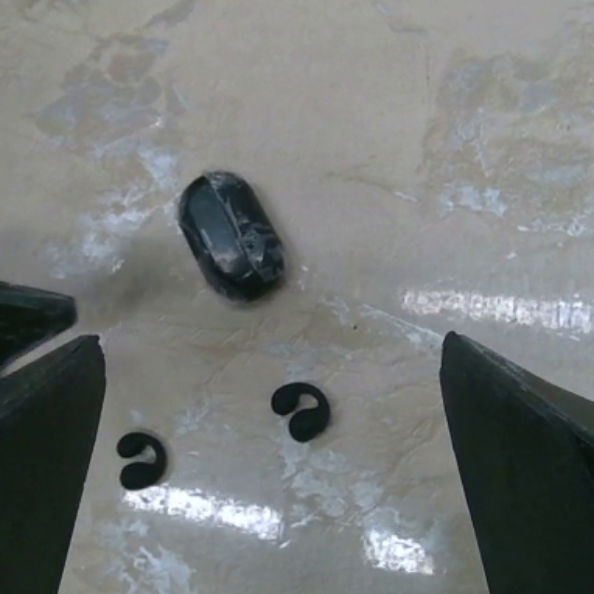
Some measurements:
Query: how far in front of the tool tip is the black hook-shaped earbud at pixel (307, 425), along the approach
A rough figure will do.
Result: 4 cm
Query: Looking at the gripper, is the black hook-shaped earbud at pixel (307, 425) off to its left or its right?
1. left
2. right
Result: 2. right
